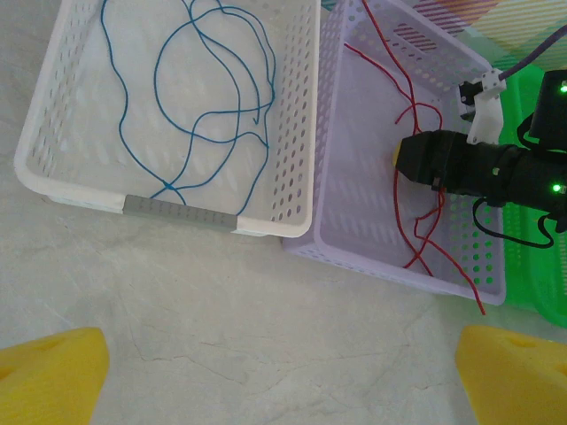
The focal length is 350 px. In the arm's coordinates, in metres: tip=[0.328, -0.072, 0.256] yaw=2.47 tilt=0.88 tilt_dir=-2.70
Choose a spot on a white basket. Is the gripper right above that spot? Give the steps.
White basket: at (292, 133)
Spot straight below the gripper: (148, 330)
Offset right in the picture ≈ 0.109 m
Offset up in the picture ≈ 0.185 m
Picture right, in the arm's axes = (cos(yaw), sin(yaw)) = (cos(2.47), sin(2.47)) = (-0.783, 0.622)
Picture up, in the arm's axes = (-sin(yaw), cos(yaw)) = (-0.622, -0.783)
Move = offset right × picture right + offset up × picture up = 0.109 × (-0.783, 0.622) + 0.185 × (-0.622, -0.783) = (-0.200, -0.077) m
Target = tip + move = (0.328, -0.072) + (-0.200, -0.077) = (0.128, -0.149) m
Length of the move = √((-0.200)² + (-0.077)²) = 0.214 m
Lined up (within 0.02 m)? 0.214 ≥ 0.02, so no
